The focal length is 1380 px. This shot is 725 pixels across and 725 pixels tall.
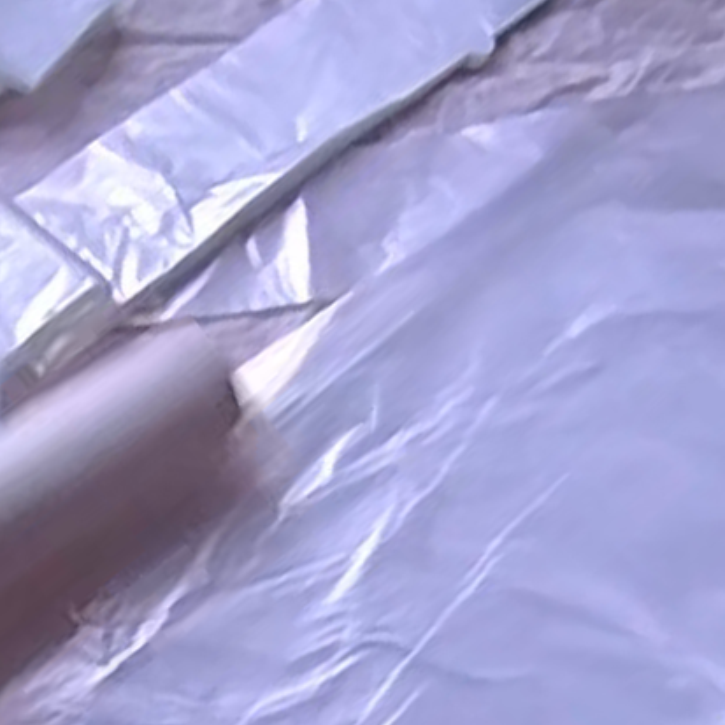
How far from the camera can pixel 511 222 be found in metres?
0.492

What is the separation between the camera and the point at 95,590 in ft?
1.309

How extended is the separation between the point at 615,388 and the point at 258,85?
17.4cm

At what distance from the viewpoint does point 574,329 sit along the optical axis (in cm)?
46.9

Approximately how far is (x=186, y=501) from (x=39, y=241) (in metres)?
0.103

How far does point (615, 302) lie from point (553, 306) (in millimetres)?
20

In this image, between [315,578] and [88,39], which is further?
[88,39]

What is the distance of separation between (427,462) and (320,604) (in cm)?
6.1

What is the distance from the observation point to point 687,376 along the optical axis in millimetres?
465

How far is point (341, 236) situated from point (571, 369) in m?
0.093

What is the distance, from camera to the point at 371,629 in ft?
1.323

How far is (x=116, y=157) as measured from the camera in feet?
1.620

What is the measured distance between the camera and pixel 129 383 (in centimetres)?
40.4

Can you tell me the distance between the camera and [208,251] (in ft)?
1.570

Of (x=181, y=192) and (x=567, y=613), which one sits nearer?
(x=567, y=613)

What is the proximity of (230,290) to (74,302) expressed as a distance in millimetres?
56

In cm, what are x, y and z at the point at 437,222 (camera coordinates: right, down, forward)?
(2.6, -4.8, 49.1)

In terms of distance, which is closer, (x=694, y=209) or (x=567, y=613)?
(x=567, y=613)

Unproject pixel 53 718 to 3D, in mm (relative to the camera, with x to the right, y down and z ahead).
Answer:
(-87, 101, 378)

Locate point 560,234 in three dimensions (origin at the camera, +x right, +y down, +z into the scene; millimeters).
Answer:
(68, -44, 491)

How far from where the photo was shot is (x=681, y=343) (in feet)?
1.543
